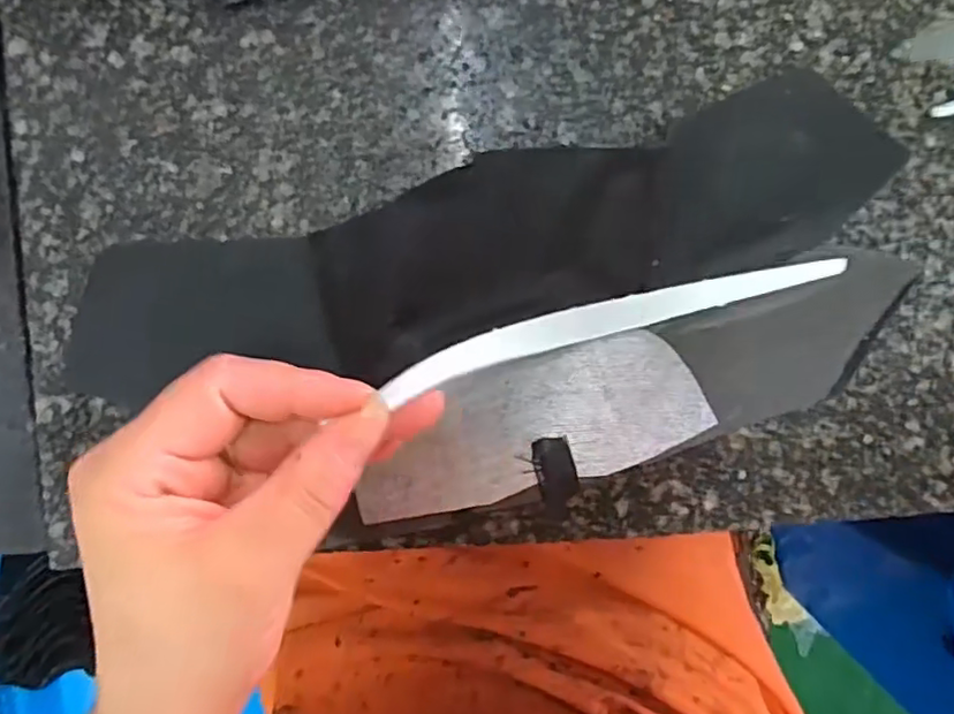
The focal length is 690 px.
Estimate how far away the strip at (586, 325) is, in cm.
24.8
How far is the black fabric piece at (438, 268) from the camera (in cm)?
26.6
